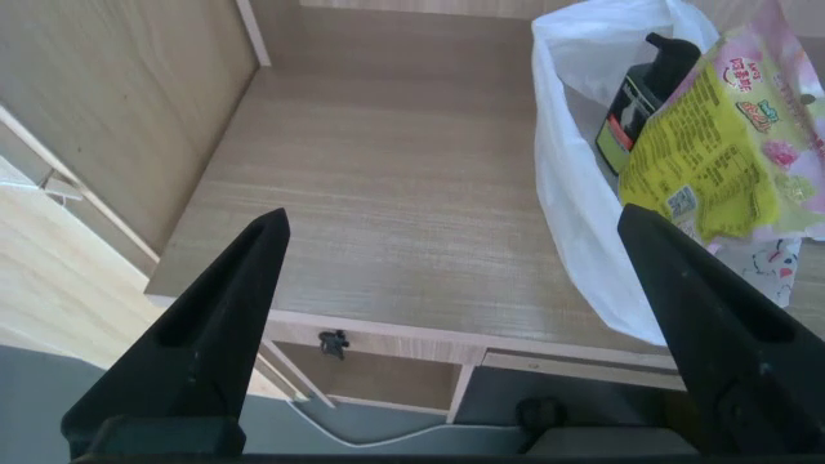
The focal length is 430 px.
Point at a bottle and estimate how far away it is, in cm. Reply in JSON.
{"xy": [654, 77], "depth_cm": 36.4}
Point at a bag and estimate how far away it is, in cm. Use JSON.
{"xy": [588, 36], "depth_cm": 40.4}
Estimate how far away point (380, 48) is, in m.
0.565
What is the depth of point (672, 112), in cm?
33.1
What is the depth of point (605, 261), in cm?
31.2
